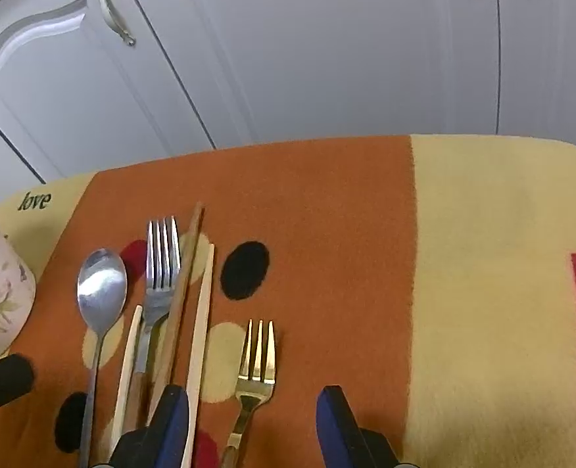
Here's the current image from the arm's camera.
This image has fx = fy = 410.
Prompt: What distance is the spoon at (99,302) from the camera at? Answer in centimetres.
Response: approx. 21.3 cm

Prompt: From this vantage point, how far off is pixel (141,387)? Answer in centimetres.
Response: approx. 17.8 cm

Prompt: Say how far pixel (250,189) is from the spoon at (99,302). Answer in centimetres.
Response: approx. 11.5 cm

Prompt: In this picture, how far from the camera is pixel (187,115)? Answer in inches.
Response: approx. 24.1 in

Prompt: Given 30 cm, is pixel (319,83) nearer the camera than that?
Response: no

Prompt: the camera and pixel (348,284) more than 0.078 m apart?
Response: yes

